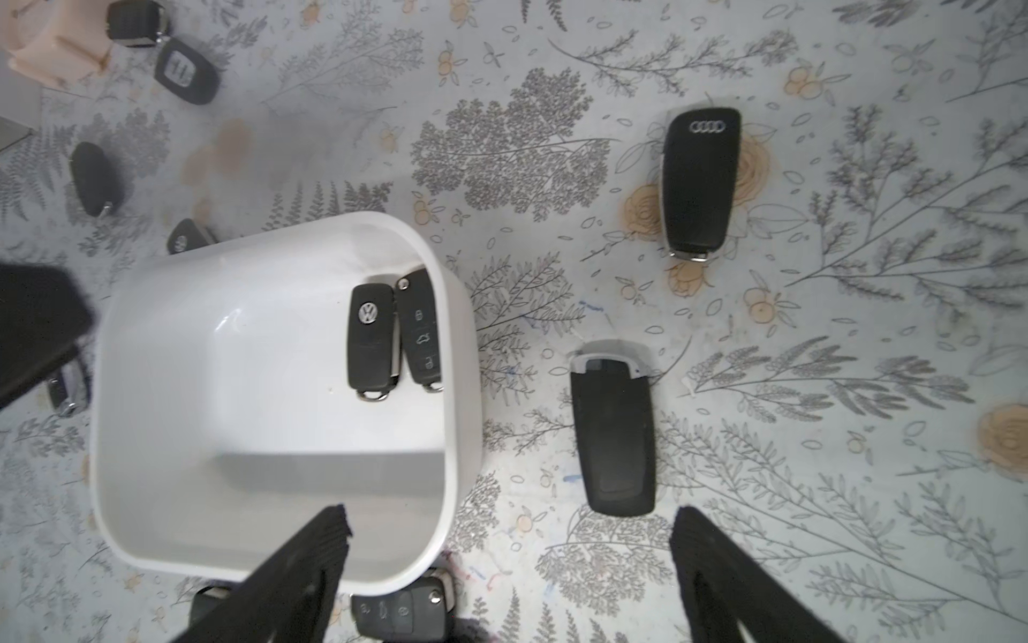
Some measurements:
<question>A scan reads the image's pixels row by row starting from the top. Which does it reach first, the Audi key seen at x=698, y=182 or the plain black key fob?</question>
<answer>The Audi key.</answer>
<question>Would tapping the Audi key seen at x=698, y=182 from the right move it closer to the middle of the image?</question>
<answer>Yes.</answer>
